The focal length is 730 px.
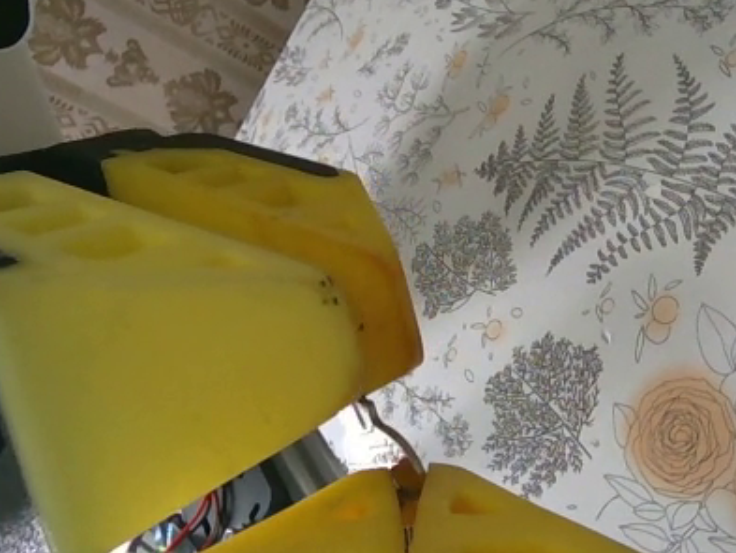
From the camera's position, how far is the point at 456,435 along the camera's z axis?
0.315 m

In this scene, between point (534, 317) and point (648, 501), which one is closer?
point (648, 501)

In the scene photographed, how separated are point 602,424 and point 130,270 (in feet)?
0.714

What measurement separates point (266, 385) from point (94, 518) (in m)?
0.022

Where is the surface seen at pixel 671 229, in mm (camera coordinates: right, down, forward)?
(111, -17, 263)

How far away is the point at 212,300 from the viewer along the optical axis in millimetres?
77

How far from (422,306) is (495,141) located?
0.295 ft

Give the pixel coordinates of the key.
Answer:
[405,477]

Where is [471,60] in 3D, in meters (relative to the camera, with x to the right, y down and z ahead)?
(0.058, -0.121, 0.403)

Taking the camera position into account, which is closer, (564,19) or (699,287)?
(699,287)

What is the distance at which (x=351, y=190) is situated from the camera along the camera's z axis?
0.110 metres

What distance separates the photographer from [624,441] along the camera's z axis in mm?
251

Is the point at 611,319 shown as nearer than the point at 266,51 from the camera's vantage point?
Yes

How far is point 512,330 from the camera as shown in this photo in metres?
0.310

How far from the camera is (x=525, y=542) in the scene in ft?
0.238

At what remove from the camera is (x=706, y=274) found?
0.806ft

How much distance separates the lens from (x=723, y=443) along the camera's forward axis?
22.3cm

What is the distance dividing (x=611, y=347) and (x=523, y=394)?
0.043 metres
